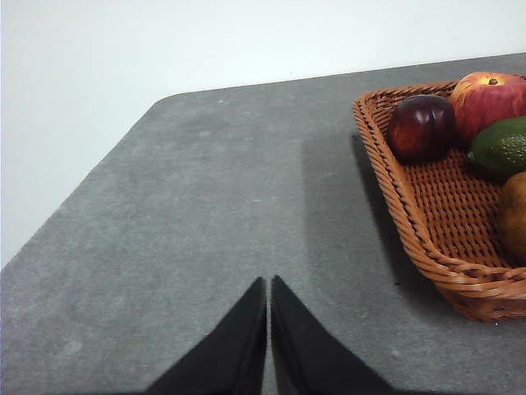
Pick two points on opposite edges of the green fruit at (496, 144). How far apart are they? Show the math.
Physical span ≈ 4.6 cm
Edges: (496, 122), (496, 176)
Apparent span = 176 - 122 = 54 px
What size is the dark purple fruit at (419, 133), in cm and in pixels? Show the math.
Physical span ≈ 6.4 cm
Edges: (419, 95), (419, 162)
Apparent span = 162 - 95 = 67 px
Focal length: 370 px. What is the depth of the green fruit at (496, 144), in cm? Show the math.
Distance from the camera = focal length × physical span / apparent span = 370 × 4.6 / 54 = 31.5 cm
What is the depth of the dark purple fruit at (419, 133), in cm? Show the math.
Distance from the camera = focal length × physical span / apparent span = 370 × 6.4 / 67 = 35.3 cm
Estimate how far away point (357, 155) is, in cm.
42.5
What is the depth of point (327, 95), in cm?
61.2
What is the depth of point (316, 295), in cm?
26.6
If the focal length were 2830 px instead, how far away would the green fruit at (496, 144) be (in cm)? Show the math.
Distance from the camera = focal length × physical span / apparent span = 2830 × 4.6 / 54 = 241.1 cm
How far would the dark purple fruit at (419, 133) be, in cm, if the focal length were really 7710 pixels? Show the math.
Distance from the camera = focal length × physical span / apparent span = 7710 × 6.4 / 67 = 736.5 cm
